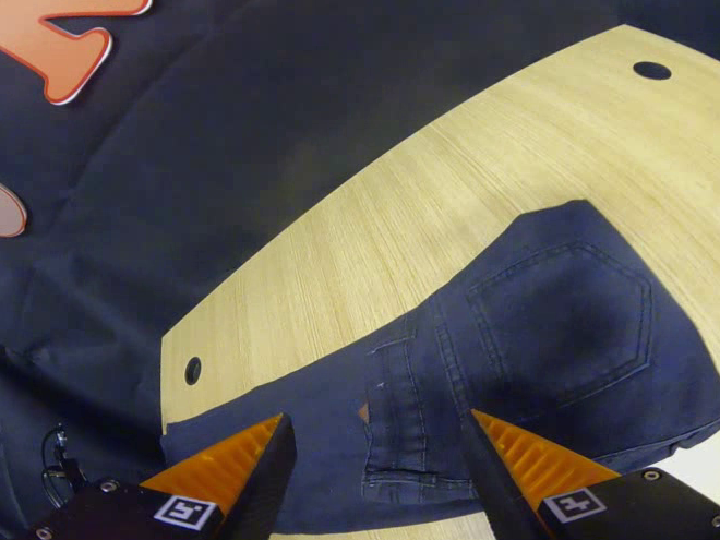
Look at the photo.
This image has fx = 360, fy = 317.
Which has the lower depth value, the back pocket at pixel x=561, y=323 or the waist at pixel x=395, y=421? The back pocket is closest.
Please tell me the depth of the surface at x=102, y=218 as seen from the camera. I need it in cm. The camera is 40.4 cm from the surface at x=102, y=218.
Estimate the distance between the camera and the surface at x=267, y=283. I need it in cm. I'd say 49.4 cm.
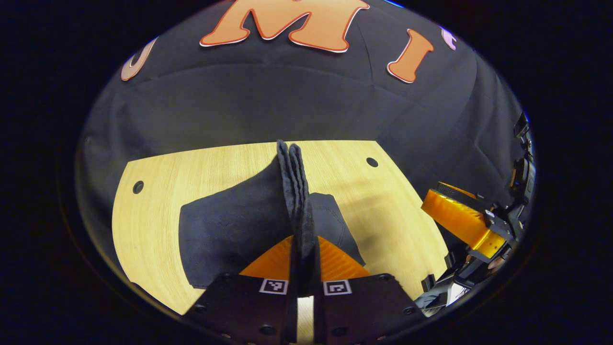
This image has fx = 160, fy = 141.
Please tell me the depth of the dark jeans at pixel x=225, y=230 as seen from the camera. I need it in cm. The camera is 25.6 cm from the dark jeans at pixel x=225, y=230.
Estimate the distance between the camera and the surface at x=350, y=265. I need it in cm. I'd say 8.9 cm.
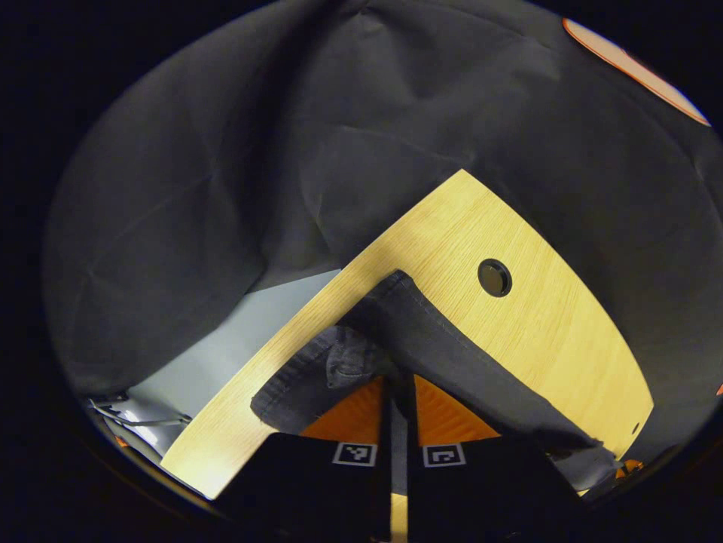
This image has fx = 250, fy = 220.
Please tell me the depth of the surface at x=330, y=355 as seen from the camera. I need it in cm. The camera is 18.4 cm from the surface at x=330, y=355.
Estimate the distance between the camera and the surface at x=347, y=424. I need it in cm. I'd say 8.7 cm.
